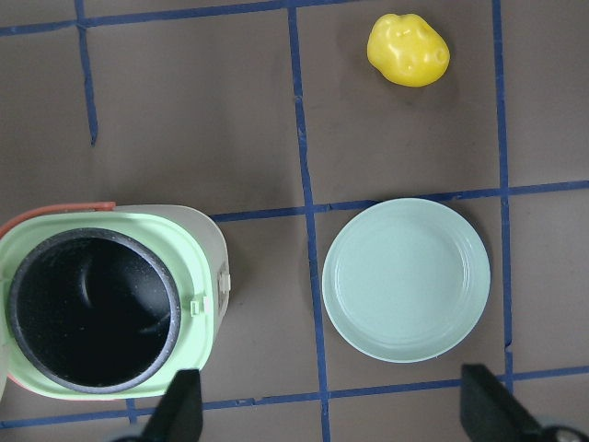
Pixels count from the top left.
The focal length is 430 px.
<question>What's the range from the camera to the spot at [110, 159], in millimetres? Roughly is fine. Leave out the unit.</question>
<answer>502</answer>
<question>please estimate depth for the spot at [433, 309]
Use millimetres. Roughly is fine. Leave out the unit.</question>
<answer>519</answer>
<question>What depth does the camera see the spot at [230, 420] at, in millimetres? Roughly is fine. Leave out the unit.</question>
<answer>543</answer>
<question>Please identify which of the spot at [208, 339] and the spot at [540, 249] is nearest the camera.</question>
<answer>spot at [208, 339]</answer>
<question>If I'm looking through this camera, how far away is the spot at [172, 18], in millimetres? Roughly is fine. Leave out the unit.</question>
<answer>485</answer>
